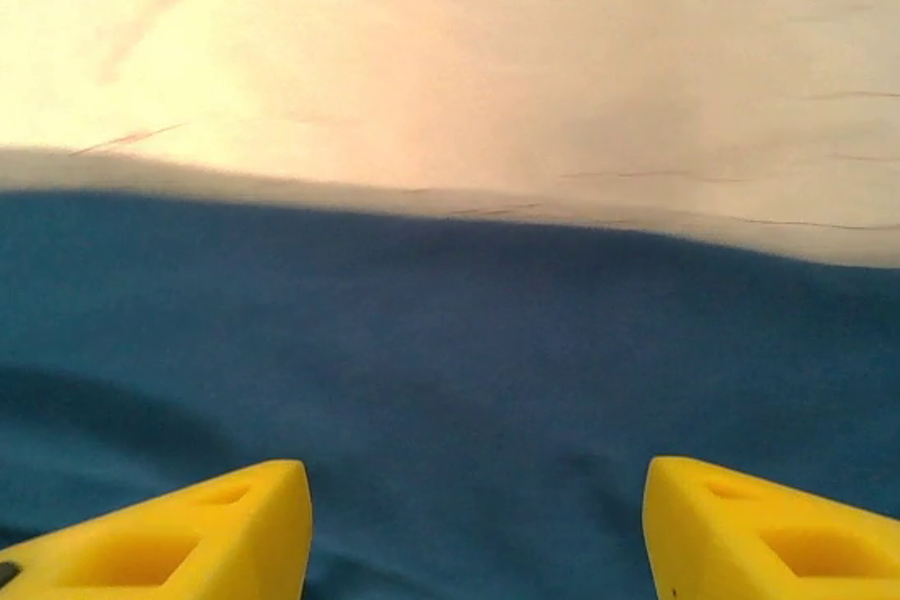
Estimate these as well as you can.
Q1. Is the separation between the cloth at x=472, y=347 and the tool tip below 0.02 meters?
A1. no

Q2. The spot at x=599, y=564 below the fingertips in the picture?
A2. yes

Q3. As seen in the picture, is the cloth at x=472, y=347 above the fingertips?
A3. yes

